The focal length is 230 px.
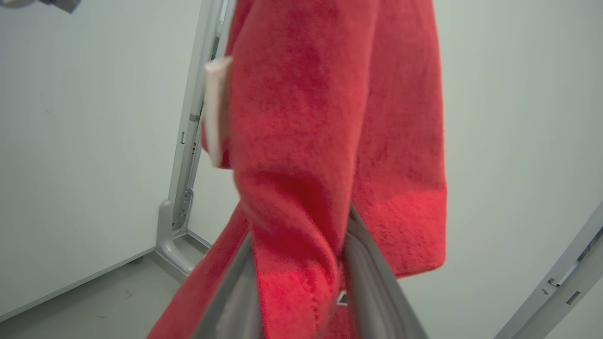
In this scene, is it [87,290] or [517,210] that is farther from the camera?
[87,290]

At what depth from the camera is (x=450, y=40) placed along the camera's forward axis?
1.519 feet

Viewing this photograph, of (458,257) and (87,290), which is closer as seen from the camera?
(458,257)

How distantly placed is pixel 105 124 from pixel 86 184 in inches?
5.38

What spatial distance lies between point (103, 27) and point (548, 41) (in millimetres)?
820

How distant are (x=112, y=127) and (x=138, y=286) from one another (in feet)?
1.63

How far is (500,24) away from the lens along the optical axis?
16.86 inches

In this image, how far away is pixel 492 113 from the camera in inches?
18.18

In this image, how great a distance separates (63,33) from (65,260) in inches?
18.82

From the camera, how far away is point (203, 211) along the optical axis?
0.81 metres

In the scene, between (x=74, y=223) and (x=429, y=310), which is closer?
(x=74, y=223)

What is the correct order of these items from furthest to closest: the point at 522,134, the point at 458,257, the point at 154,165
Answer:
the point at 154,165 > the point at 458,257 > the point at 522,134

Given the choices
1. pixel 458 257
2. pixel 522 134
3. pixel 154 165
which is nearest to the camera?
pixel 522 134

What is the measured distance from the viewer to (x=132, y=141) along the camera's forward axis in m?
0.53

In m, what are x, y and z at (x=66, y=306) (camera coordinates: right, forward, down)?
(-0.606, 0.554, 0.355)

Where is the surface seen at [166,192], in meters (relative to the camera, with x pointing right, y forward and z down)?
(-0.401, 0.678, 0.071)

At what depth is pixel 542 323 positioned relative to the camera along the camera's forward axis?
0.47 metres

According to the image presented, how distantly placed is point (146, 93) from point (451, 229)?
2.474ft

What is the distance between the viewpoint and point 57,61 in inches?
13.91

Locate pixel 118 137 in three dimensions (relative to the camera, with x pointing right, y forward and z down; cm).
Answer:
(-40.1, 49.3, -6.8)

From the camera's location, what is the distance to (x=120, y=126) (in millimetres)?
489

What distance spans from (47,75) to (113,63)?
10.7 centimetres

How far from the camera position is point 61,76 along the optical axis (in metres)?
0.37
